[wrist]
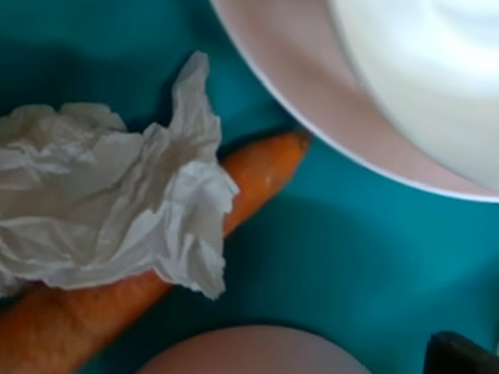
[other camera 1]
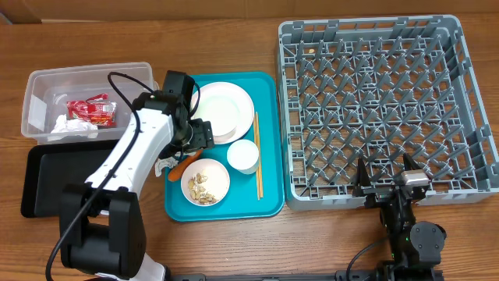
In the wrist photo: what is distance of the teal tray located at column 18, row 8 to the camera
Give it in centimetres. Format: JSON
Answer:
{"result_cm": 13}
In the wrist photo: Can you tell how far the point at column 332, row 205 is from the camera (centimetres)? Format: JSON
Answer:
{"result_cm": 16}
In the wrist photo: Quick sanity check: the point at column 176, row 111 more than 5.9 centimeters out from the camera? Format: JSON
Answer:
{"result": true}
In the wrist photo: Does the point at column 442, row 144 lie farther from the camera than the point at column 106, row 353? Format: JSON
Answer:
{"result": false}
